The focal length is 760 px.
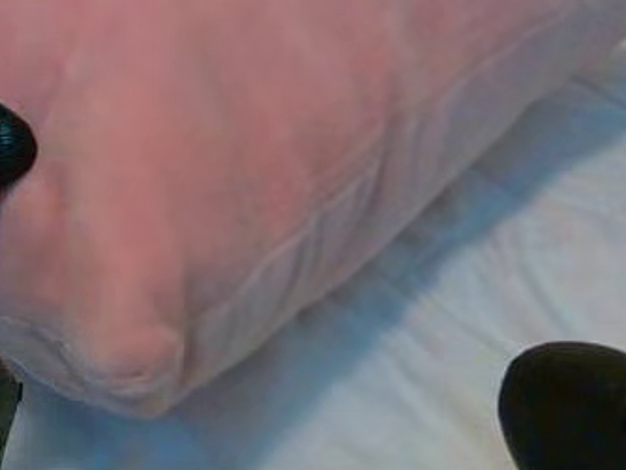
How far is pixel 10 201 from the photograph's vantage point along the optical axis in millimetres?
193

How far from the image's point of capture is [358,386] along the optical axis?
270 mm

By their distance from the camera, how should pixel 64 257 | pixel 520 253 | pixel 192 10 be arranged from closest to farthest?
pixel 64 257 < pixel 192 10 < pixel 520 253

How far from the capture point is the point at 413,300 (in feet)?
0.995

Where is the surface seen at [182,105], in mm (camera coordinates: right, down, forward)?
(-35, -34, 203)

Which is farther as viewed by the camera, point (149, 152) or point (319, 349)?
point (319, 349)

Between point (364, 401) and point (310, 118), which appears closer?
point (310, 118)

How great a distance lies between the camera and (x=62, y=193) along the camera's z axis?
0.189 m

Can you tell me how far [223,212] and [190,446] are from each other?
0.091 metres

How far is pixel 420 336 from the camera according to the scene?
0.290m

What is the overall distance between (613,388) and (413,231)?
0.821 ft

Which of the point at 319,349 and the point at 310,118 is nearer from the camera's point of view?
the point at 310,118

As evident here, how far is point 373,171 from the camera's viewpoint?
248 millimetres

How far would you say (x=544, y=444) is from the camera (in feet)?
0.317

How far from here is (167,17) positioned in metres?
0.212

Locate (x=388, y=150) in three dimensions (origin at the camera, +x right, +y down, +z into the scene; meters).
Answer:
(0.023, -0.026, 0.252)

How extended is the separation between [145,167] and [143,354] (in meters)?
0.047

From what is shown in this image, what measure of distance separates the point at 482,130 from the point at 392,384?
4.05 inches

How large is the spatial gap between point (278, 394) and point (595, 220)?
16.5 cm

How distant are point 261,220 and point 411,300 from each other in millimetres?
110

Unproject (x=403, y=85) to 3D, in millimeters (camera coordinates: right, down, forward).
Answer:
(28, -47, 253)

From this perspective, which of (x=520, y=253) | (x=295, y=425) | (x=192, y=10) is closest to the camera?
(x=192, y=10)

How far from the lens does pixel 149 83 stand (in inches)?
7.92
